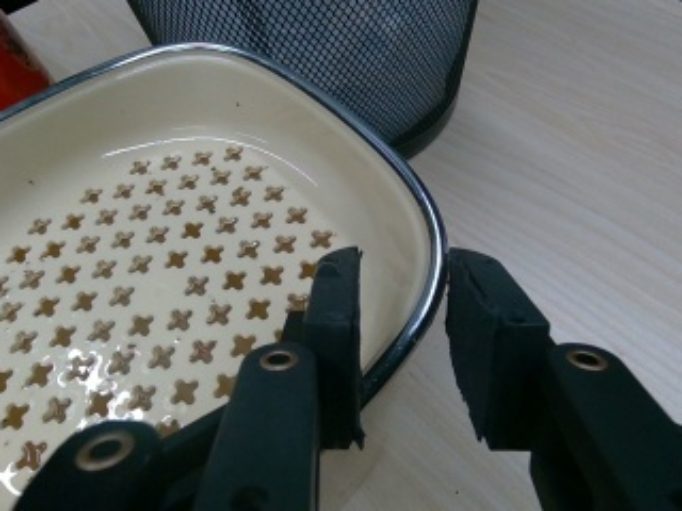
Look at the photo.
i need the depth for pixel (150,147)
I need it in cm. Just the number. 17
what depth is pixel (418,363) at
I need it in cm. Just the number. 23
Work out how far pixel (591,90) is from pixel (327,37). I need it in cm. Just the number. 21
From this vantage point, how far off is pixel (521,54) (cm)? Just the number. 34
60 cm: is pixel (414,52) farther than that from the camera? no
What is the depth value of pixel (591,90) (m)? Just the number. 0.31
